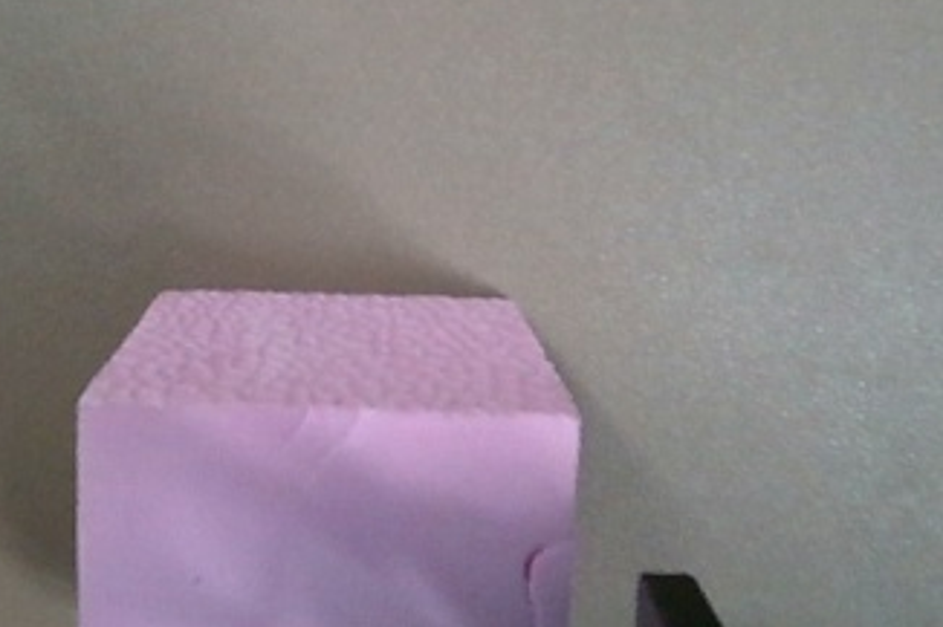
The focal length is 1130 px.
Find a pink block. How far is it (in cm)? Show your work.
Location: (322, 596)
Edge pixels: (80, 578), (569, 586)
Size in the image = sqrt((569 - 80)^2 + (586 - 578)^2) = 489 px
Physical size: about 6.0 cm
Depth = focal length * physical size / size in the image = 1130 * 6.0 / 489 = 13.9 cm
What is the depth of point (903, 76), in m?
0.187
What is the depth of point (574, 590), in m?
0.199
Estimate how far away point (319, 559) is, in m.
0.136
